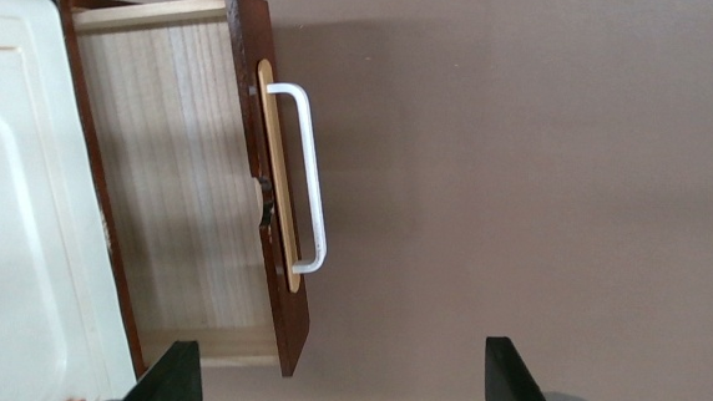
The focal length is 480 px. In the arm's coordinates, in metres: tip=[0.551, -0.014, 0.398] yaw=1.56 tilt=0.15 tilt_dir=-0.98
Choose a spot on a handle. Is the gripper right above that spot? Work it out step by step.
Handle: at (303, 267)
Where the gripper would land: (404, 129)
Offset right in the image ≈ -0.079 m
Offset up in the image ≈ -0.097 m
Image right, in the arm's axes = (cos(yaw), sin(yaw)) = (cos(1.56), sin(1.56)) = (0.011, 1.000)
Image up, in the arm's axes = (-sin(yaw), cos(yaw)) = (-1.000, 0.011)
Move = offset right × image right + offset up × image up = -0.079 × (0.011, 1.000) + (-0.097) × (-1.000, 0.011) = (0.096, -0.080) m
Goal = tip + move = (0.551, -0.014) + (0.096, -0.080) = (0.647, -0.094) m
Distance to move = √(0.096² + (-0.080)²) = 0.125 m
Lined up (within 0.02 m)? 0.125 ≥ 0.02, so no
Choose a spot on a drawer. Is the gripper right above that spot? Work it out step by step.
Drawer: at (178, 108)
Where the gripper would land: (404, 129)
Offset right in the image ≈ -0.185 m
Offset up in the image ≈ 0.040 m
Image right, in the arm's axes = (cos(yaw), sin(yaw)) = (cos(1.56), sin(1.56)) = (0.011, 1.000)
Image up, in the arm's axes = (-sin(yaw), cos(yaw)) = (-1.000, 0.011)
Move = offset right × image right + offset up × image up = -0.185 × (0.011, 1.000) + 0.040 × (-1.000, 0.011) = (-0.042, -0.185) m
Goal = tip + move = (0.551, -0.014) + (-0.042, -0.185) = (0.509, -0.199) m
Distance to move = √((-0.042)² + (-0.185)²) = 0.190 m
Lined up (within 0.02 m)? 0.190 ≥ 0.02, so no
